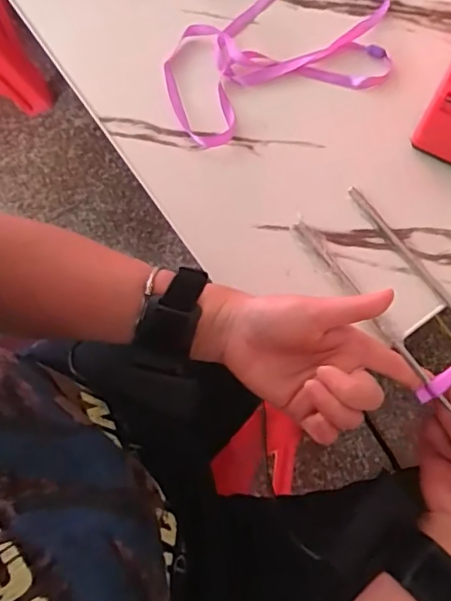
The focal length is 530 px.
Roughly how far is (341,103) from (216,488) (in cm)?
40.4

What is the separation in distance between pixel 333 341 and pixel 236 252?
0.113 meters

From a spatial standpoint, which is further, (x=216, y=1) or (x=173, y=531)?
(x=216, y=1)

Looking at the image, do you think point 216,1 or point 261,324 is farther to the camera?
point 216,1

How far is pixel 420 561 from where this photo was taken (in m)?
0.332

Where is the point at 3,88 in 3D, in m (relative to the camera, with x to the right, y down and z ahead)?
(-0.503, -0.492, 1.279)

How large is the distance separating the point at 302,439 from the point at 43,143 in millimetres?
951

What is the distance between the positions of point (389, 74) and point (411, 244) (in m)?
0.147

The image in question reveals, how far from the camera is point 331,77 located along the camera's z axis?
432mm

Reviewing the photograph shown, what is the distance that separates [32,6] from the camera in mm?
610

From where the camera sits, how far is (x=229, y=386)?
602 millimetres

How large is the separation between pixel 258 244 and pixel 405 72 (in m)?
0.190

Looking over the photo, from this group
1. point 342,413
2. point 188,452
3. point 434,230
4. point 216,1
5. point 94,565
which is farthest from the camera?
point 188,452

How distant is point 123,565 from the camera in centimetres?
24.1

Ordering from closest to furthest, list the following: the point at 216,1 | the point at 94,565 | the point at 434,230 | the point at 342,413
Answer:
the point at 94,565 → the point at 342,413 → the point at 434,230 → the point at 216,1

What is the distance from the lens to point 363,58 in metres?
0.426

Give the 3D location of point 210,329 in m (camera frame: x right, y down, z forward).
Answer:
(-0.008, 0.019, 0.360)

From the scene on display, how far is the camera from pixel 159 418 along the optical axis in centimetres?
57.6

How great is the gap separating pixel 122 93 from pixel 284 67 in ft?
0.935

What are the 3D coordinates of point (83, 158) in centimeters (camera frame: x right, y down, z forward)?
(-33.7, -34.9, 133.3)

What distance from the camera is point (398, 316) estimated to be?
37.1 centimetres

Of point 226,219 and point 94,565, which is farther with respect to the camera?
point 226,219

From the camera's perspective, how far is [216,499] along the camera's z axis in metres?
0.562
